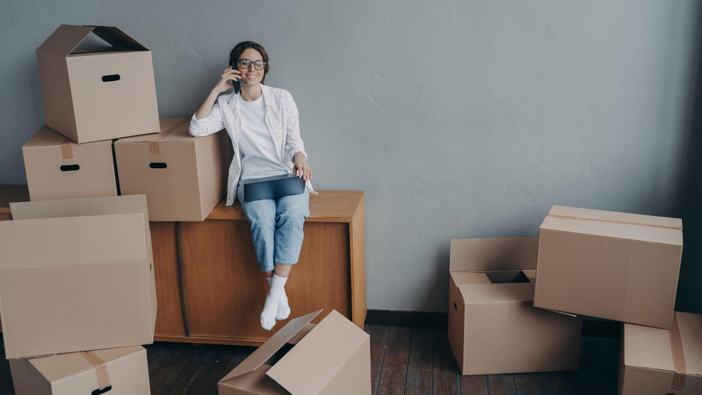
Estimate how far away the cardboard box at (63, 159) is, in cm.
197.7
